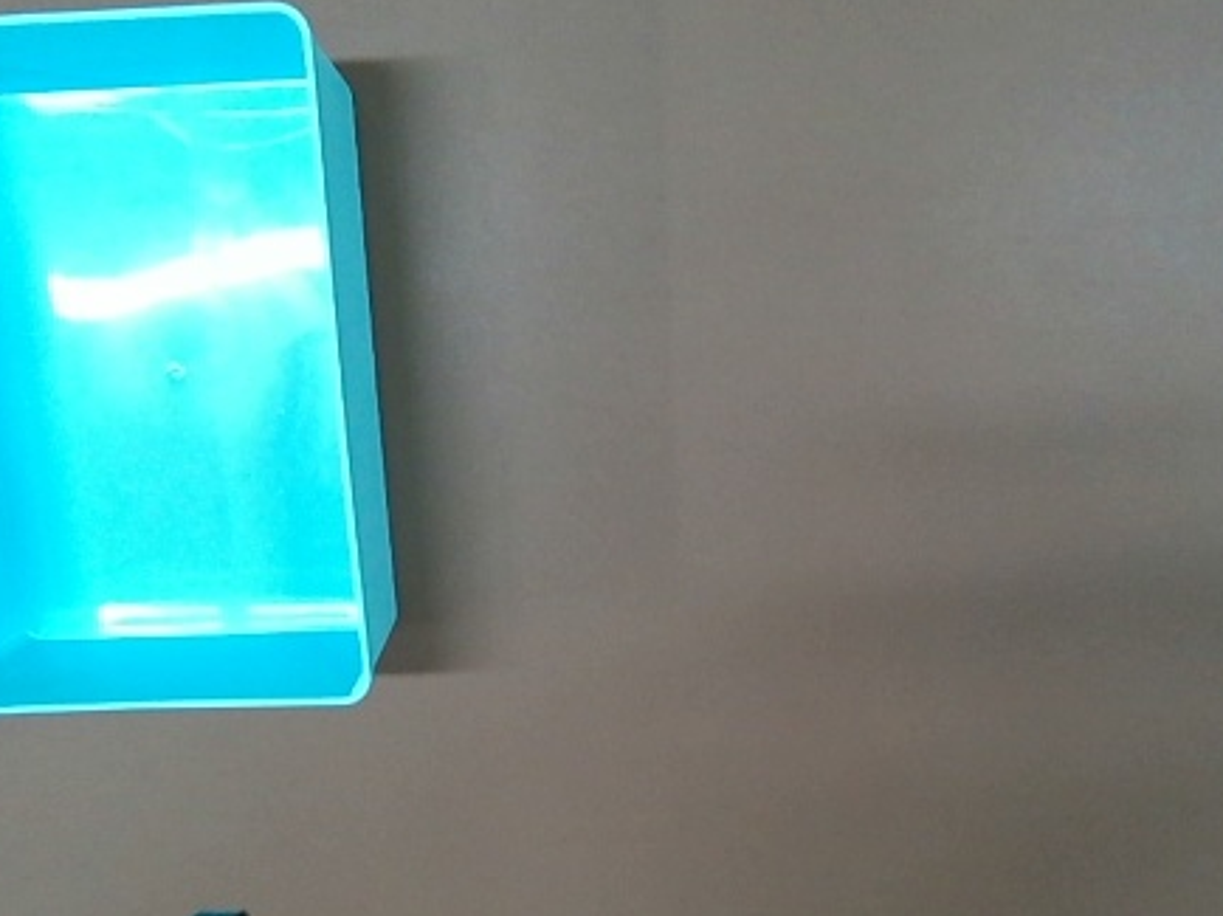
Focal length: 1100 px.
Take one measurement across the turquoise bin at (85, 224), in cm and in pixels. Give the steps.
Real span ~ 32.3 cm
Edges: (55, 15), (115, 709)
Span in the image = sqrt((115 - 55)**2 + (709 - 15)**2) = 697 px
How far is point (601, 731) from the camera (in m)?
0.648
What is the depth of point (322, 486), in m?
0.616
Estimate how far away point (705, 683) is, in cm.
64.1
